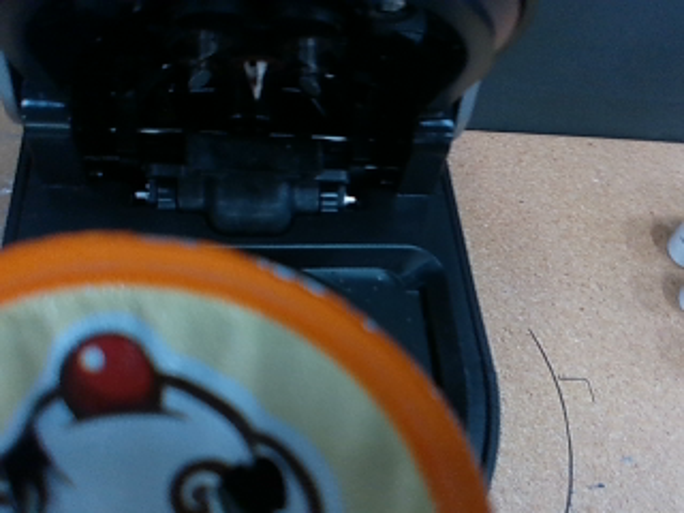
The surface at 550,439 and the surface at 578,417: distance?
2.8 centimetres

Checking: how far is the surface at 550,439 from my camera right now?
44.4 centimetres

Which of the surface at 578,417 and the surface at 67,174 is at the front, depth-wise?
the surface at 67,174

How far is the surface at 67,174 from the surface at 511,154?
46.3 centimetres

